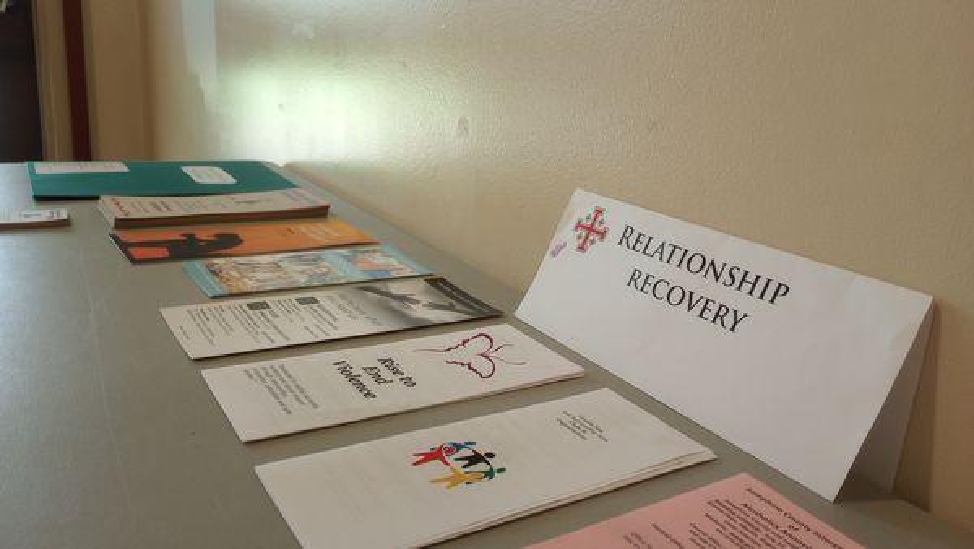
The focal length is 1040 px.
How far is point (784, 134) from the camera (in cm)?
58.3
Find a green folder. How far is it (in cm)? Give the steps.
Pixel: (151, 177)
Edges: (31, 181), (294, 184)
Size in pixels = sqrt((294 - 31)^2 + (184 - 181)^2) = 263 px
Actual size ≈ 25.8 cm
Distance = focal length * actual size / size in pixels = 1040 * 25.8 / 263 = 102.0 cm
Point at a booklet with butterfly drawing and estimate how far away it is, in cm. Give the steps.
Pixel: (382, 380)
Edges: (219, 403), (580, 367)
Size in pixels = sqrt((580 - 219)^2 + (403 - 367)^2) = 363 px
Actual size ≈ 21.2 cm
Distance = focal length * actual size / size in pixels = 1040 * 21.2 / 363 = 60.7 cm
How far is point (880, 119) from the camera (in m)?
0.54
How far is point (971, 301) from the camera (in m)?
0.51
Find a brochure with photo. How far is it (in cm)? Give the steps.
Pixel: (320, 315)
Edges: (171, 328), (495, 309)
Size in pixels = sqrt((495 - 171)^2 + (328 - 309)^2) = 325 px
Actual size ≈ 21.7 cm
Distance = focal length * actual size / size in pixels = 1040 * 21.7 / 325 = 69.4 cm
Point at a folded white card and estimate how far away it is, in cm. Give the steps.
Pixel: (737, 337)
Edges: (549, 252), (906, 411)
Size in pixels = sqrt((906 - 549)^2 + (411 - 252)^2) = 391 px
Actual size ≈ 22.1 cm
Distance = focal length * actual size / size in pixels = 1040 * 22.1 / 391 = 58.8 cm
